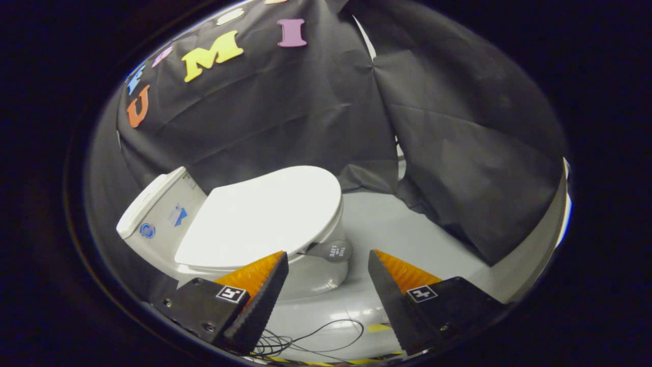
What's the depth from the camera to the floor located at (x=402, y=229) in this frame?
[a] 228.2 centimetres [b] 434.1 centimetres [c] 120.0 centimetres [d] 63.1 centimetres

[d]

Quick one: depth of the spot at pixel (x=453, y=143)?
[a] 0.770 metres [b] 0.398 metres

[b]

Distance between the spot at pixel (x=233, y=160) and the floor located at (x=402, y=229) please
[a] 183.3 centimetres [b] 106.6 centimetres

[b]

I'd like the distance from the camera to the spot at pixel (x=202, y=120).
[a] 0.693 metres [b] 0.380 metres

[a]

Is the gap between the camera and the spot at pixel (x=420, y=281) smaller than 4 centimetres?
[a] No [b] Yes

[a]

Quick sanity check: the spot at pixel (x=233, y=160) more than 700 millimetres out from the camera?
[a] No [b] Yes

[b]

